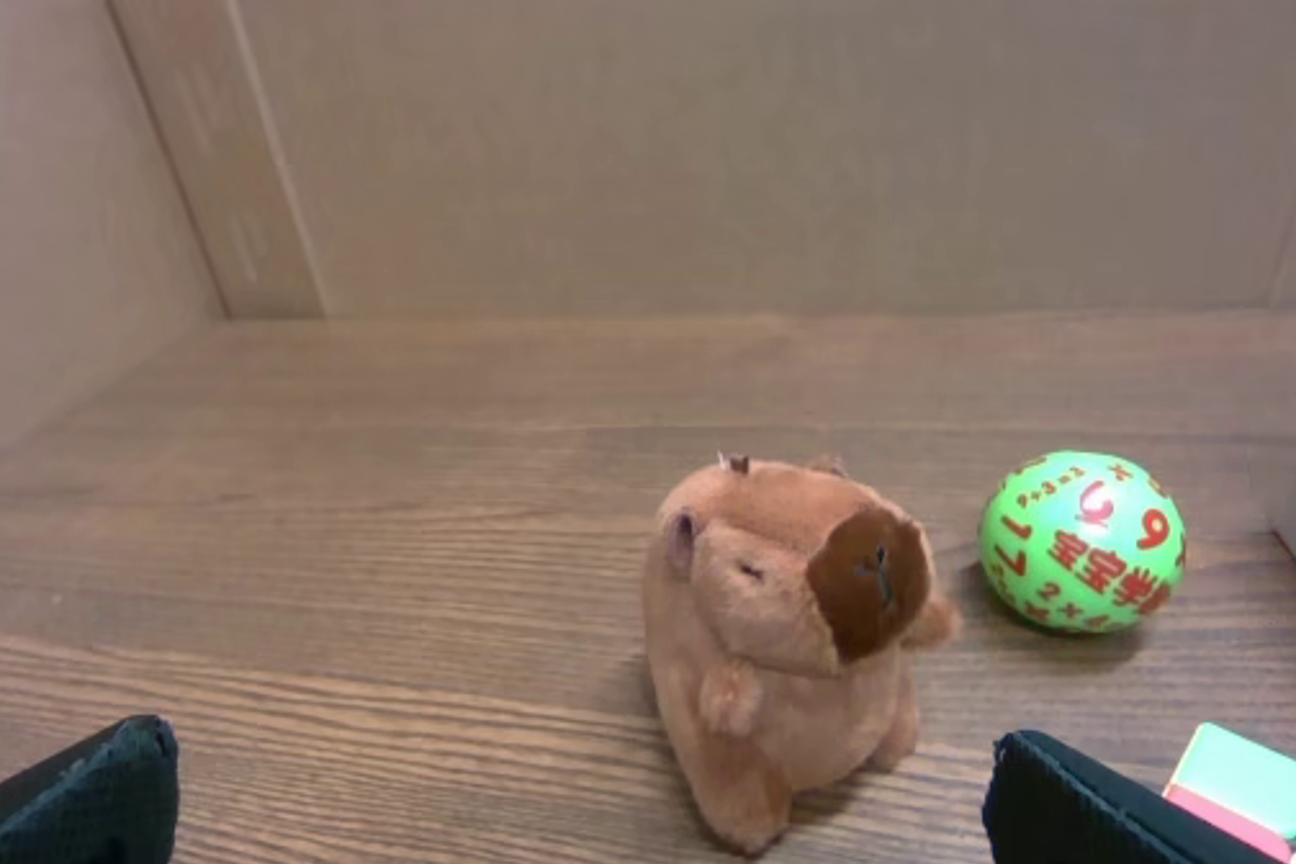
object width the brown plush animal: 4 inches.
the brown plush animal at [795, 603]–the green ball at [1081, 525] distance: 5 inches.
